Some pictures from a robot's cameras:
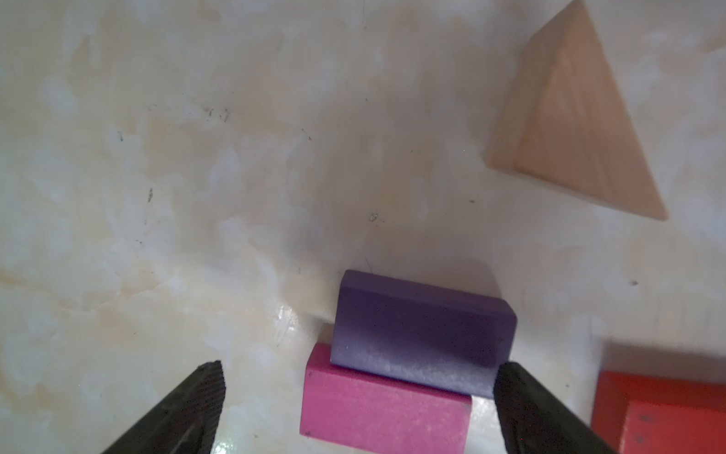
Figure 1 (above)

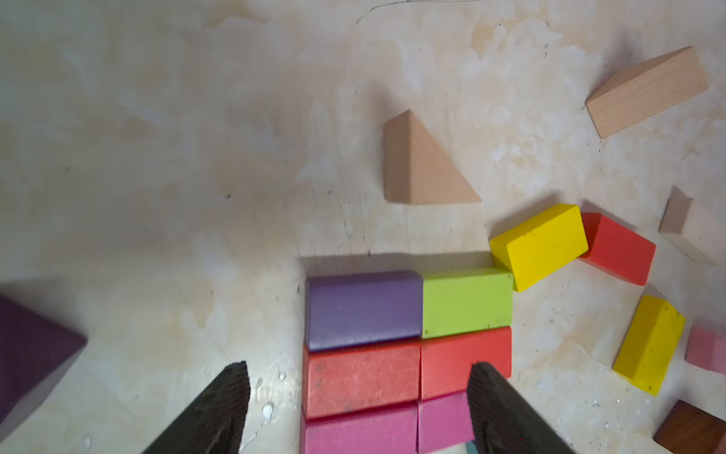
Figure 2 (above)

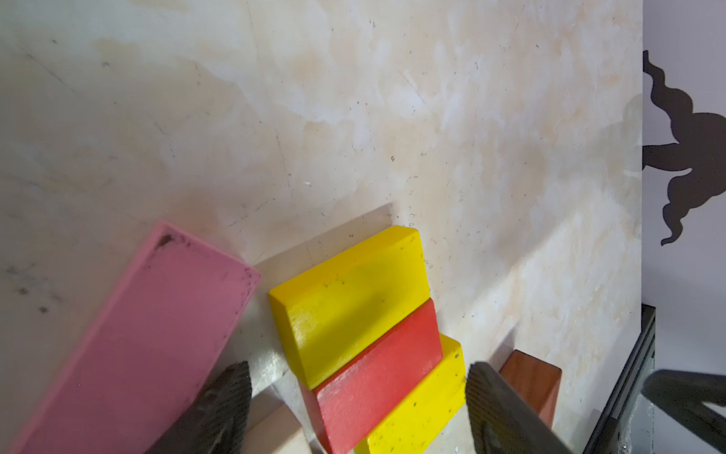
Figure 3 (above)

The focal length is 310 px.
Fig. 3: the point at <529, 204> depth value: 216 mm.
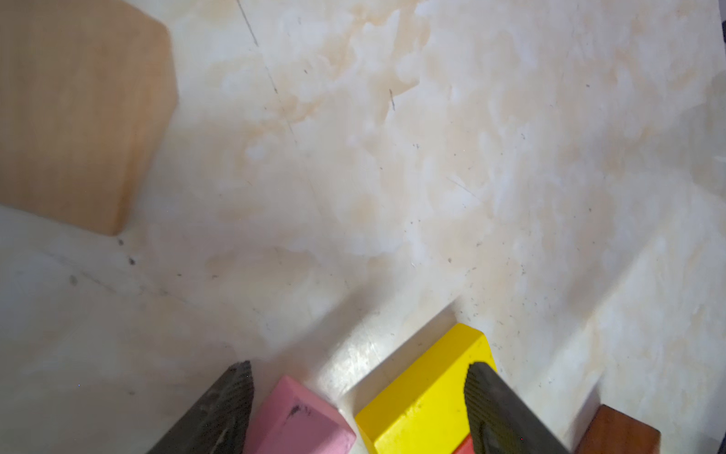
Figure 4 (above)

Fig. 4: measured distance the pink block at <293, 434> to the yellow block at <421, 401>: 49 mm.
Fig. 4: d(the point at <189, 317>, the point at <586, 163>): 229 mm.
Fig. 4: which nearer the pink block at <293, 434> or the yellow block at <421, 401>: The pink block.
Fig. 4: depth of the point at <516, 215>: 163 mm.
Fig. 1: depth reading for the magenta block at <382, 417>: 117 mm.
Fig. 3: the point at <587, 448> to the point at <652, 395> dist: 279 mm.
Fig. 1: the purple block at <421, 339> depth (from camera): 110 mm.
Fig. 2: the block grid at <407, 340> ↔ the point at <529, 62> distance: 178 mm.
